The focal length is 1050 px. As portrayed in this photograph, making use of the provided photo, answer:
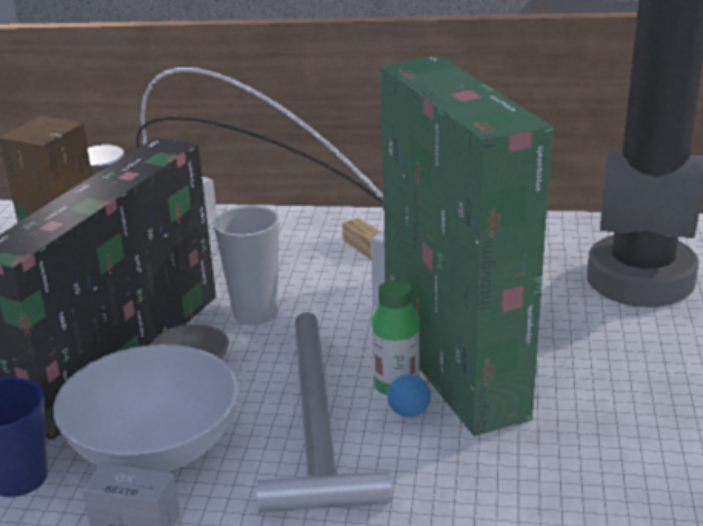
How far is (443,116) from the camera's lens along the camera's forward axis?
86.3 centimetres

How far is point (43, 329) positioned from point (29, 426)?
0.318 feet

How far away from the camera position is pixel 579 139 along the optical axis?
1460mm

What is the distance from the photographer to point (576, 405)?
3.217ft

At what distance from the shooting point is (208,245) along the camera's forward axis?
44.79 inches

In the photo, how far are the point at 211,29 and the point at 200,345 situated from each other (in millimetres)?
552

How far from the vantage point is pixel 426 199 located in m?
0.93

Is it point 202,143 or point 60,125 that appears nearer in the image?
point 60,125

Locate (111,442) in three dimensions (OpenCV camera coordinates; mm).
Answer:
(-220, 164, 942)

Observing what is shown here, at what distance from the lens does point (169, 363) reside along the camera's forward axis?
3.242 ft

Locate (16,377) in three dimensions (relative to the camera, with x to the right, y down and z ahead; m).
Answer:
(-0.306, 0.105, 0.934)

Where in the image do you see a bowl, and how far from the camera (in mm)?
[146,406], 981 mm

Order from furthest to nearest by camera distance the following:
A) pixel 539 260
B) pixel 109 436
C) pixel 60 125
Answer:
1. pixel 60 125
2. pixel 109 436
3. pixel 539 260

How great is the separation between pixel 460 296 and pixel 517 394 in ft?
0.36

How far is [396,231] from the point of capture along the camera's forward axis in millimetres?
1019

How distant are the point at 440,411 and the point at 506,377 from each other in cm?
8.4

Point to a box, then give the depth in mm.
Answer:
(466, 234), 868 mm

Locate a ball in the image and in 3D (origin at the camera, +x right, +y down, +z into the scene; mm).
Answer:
(408, 396), at (51, 120, 947)

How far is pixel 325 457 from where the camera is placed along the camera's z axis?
0.89 m

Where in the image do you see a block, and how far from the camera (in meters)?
(359,236), 1.245 meters
